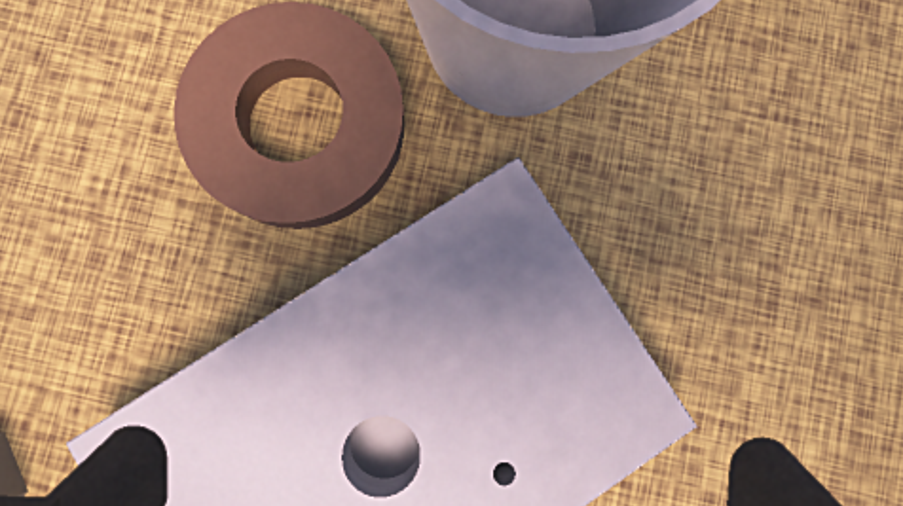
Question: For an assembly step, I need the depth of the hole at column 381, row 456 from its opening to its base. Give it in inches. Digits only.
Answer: 0.9

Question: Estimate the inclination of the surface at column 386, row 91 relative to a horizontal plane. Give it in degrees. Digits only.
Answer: 0

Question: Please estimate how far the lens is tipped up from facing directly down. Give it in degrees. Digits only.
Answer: 4

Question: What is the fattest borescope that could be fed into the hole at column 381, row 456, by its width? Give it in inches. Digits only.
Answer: 0.8

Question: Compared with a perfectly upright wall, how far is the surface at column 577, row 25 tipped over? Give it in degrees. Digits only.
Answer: 90

